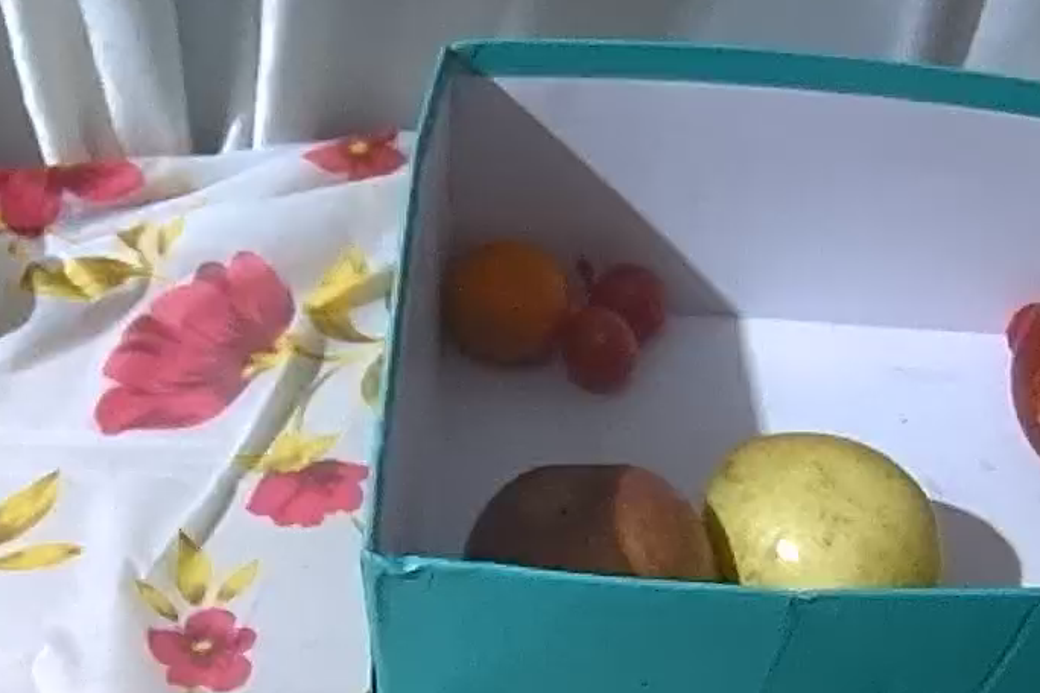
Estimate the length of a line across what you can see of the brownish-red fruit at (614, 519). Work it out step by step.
True size ≈ 5.6 cm
Edge pixels: (482, 510), (705, 526)
Size in pixels = √((705 - 482)² + (526 - 510)²) = 224 px
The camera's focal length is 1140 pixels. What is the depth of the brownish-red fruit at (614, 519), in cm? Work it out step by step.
Depth = focal length × true size / size in pixels = 1140 × 5.6 / 224 = 28.5 cm
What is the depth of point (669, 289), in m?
0.40
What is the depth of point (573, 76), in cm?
34.4
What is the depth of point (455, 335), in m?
0.38
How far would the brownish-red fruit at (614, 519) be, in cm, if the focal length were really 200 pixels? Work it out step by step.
Depth = focal length × true size / size in pixels = 200 × 5.6 / 224 = 5.0 cm
